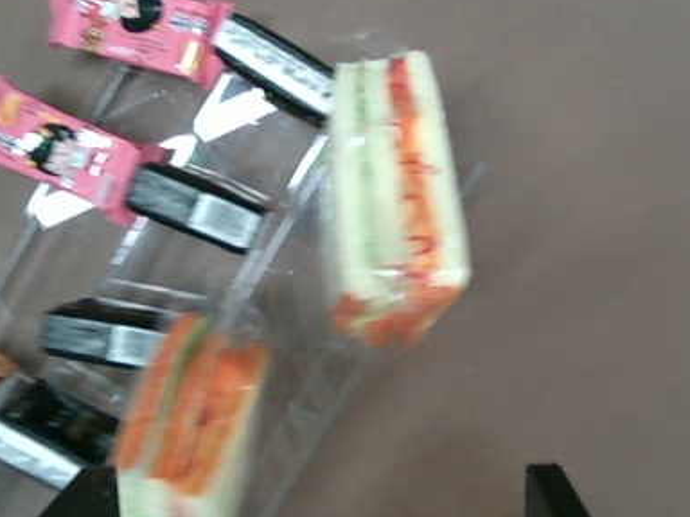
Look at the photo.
**Question:** Does the sandwiches at pixel (396, 198) lie left or right of the jaws? Answer in a sentence.
**Answer:** In the photo, the sandwiches at pixel (396, 198) are found to the right of the gripper.

**Question:** How much should the hand move up or down, in its own frame, to line up with the sandwiches at pixel (396, 198)? [centimetres] Answer in a sentence.
**Answer:** Viewed through the wrist-mounted camera, the sandwiches at pixel (396, 198) are displaced vertically from the gripper's boresight by 5.0 cm up.

**Question:** Robot, how far forward along the gripper's axis is the sandwiches at pixel (396, 198) from your fingertips? [centimetres] Answer in a sentence.
**Answer:** The approach-axis offset between the TCP and the sandwiches at pixel (396, 198) is 14.6 cm.

